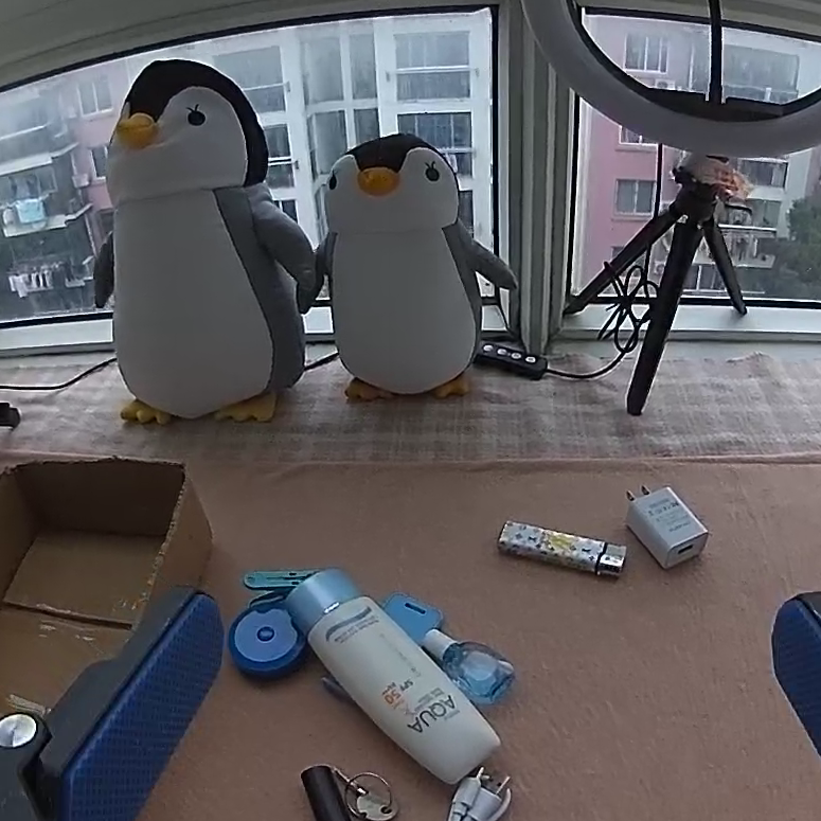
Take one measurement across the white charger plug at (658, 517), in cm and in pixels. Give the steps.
Actual span ≈ 5.5 cm
Edges: (638, 494), (692, 557)
Span in the image = √((692 − 638)² + (557 − 494)²) = 83 px
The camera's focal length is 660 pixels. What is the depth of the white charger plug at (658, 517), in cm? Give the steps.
Distance from the camera = focal length × actual span ÷ span in the image = 660 × 5.5 ÷ 83 = 43.7 cm
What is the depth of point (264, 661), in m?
0.335
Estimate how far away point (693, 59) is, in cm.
49.7
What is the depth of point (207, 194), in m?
0.451
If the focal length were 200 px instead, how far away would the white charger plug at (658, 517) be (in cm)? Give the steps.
Distance from the camera = focal length × actual span ÷ span in the image = 200 × 5.5 ÷ 83 = 13.3 cm
